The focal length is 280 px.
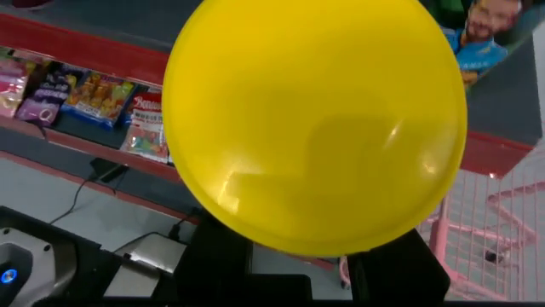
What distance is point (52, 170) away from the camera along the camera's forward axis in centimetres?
113.3

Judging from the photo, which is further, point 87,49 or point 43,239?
point 43,239

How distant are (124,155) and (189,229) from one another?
1.590 feet

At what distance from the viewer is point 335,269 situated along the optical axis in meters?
1.015

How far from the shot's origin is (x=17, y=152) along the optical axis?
3.782 feet

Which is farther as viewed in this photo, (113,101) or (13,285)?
(113,101)

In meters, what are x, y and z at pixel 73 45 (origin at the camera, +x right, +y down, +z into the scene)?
(-0.209, -0.114, 0.290)

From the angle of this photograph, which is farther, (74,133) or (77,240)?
(74,133)

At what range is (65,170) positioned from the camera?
1120mm

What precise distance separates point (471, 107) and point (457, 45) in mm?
77

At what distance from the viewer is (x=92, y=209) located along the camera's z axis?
1.132 m

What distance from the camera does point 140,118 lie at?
0.698 m

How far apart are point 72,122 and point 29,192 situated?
0.690m

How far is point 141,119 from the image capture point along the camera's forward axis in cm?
69.7

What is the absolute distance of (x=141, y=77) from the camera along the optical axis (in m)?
0.286

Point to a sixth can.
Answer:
[315, 128]

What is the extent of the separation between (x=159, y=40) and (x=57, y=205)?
120.3cm

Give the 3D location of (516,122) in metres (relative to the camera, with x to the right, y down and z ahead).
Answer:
(0.209, -0.027, 0.236)
